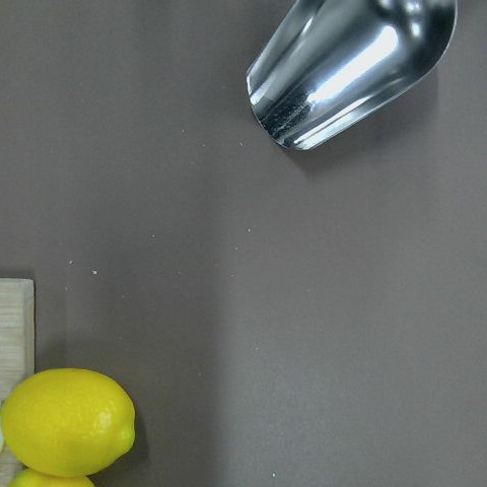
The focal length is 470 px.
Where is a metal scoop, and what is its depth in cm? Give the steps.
Pixel: (339, 58)
Edges: (247, 74), (425, 74)
Apparent size = 425 - 247 = 178 px
Actual size ≈ 12.0 cm
Depth = focal length × actual size / apparent size = 470 × 12.0 / 178 = 31.7 cm
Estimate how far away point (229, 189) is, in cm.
34.8
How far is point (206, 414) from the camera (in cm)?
35.2
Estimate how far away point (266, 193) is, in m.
0.35
